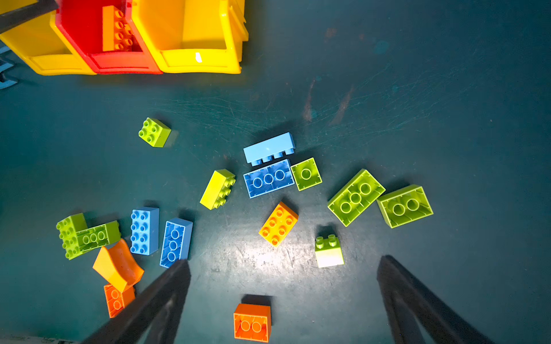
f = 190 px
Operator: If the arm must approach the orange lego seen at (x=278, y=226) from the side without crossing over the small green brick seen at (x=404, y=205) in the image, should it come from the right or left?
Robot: left
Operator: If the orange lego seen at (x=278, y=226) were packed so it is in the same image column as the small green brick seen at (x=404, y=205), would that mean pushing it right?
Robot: yes
